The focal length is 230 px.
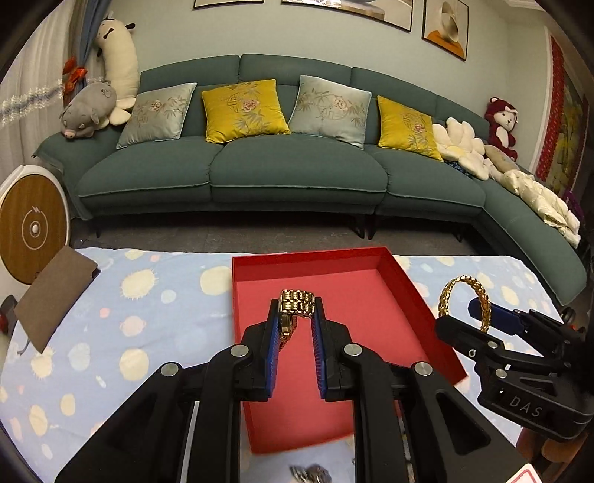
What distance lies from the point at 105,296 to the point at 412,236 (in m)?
1.330

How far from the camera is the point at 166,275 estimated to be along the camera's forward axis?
0.320m

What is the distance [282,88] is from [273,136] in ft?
1.313

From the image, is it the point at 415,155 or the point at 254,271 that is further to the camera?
the point at 415,155

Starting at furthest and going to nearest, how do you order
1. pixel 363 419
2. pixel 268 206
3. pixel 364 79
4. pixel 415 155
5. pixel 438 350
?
pixel 364 79
pixel 415 155
pixel 268 206
pixel 438 350
pixel 363 419

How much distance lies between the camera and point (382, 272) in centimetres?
36.5

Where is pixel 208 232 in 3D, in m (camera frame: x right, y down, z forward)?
(-0.429, -0.085, 1.045)

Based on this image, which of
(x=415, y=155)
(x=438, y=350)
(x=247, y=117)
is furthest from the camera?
(x=415, y=155)

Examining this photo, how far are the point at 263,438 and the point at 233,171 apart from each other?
80.1cm

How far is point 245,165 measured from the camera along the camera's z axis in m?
0.793

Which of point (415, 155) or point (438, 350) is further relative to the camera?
point (415, 155)

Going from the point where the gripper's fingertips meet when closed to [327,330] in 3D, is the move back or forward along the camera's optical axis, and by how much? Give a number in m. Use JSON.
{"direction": "back", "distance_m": 0.041}

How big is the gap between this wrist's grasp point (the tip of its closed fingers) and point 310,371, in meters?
0.150

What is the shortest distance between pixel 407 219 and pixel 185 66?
1.715 m

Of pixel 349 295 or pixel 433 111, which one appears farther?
pixel 433 111

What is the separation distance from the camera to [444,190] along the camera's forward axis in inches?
35.62

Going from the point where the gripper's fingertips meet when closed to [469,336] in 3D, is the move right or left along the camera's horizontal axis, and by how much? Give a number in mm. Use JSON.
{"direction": "right", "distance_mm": 104}

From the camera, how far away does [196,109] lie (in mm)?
1007

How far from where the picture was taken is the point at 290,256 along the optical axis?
32.3 cm

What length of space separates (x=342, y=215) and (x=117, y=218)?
134.3 cm

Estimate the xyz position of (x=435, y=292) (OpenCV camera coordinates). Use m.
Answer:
(0.242, 0.075, 0.349)

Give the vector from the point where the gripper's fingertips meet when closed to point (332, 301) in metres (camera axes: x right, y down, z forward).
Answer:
(0.050, 0.039, 0.190)

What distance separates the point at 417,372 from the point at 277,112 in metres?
1.239

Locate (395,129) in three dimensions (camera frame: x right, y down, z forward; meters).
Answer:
(0.549, -0.678, 1.089)

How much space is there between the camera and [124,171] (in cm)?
71.3

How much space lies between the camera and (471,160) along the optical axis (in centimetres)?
107.9

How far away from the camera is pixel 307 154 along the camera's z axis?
86.8cm
